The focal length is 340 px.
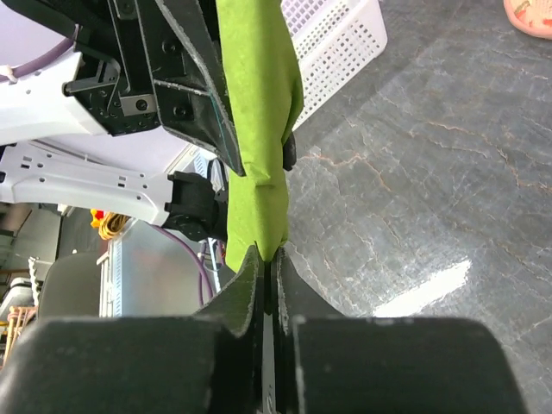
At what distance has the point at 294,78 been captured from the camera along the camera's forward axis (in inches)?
4.25

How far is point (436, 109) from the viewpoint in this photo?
1.318 feet

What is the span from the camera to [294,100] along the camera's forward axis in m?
0.111

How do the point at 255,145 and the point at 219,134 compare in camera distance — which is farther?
the point at 219,134

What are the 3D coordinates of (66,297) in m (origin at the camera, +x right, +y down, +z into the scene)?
(-0.777, 0.338, 1.250)

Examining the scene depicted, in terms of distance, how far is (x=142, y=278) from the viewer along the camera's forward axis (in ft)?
2.563

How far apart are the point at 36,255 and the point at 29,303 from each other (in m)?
1.296

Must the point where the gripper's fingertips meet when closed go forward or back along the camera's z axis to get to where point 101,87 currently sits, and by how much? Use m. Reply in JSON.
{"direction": "forward", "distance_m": 0.107}

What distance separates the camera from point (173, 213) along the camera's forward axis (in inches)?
18.15

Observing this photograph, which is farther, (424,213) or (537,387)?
(424,213)

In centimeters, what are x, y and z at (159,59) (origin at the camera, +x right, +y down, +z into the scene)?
(-5.5, -7.0, 15.9)

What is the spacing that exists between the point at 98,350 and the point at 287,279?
7.5 cm

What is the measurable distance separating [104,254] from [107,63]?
2.744 ft

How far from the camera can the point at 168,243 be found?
29.29 inches

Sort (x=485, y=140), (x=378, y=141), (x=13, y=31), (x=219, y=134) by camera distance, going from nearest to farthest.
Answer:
(x=219, y=134), (x=485, y=140), (x=378, y=141), (x=13, y=31)

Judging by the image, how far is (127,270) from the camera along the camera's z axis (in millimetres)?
847

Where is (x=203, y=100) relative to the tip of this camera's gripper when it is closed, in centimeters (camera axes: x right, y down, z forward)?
(-2.9, -6.8, 0.0)

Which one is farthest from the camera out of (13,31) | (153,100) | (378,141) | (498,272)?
(13,31)

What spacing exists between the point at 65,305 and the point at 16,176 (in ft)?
3.511

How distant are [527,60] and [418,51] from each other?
13.2 centimetres

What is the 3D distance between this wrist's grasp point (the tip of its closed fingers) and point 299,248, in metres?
0.338

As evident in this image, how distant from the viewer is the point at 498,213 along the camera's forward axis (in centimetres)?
32.5

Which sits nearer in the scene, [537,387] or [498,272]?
[537,387]

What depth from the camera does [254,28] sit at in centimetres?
9.1

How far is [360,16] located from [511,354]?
38.8 centimetres

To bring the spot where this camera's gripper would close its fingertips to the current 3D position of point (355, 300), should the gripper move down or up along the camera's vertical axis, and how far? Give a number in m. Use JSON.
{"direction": "down", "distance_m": 0.090}

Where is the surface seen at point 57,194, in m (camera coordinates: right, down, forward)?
(-0.262, -0.016, 0.404)
